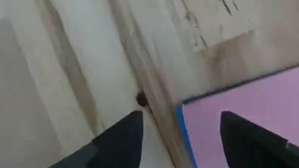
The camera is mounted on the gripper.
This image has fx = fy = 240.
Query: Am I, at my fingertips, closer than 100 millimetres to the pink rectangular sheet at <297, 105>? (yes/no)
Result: Yes
